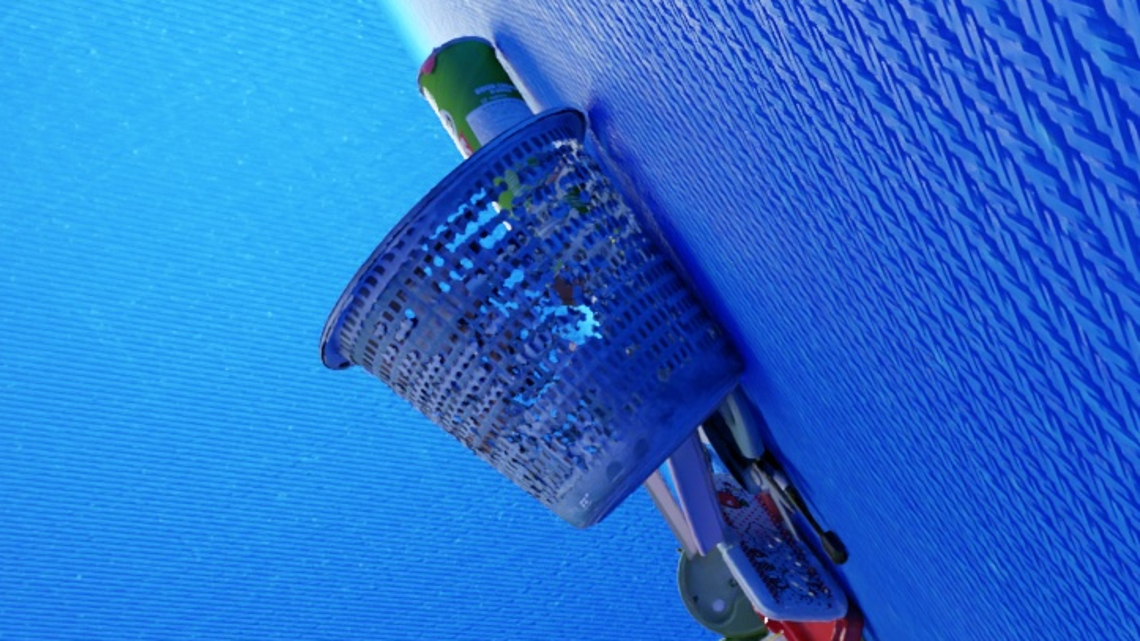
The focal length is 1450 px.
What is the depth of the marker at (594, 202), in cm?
109.2
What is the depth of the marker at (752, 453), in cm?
116.4
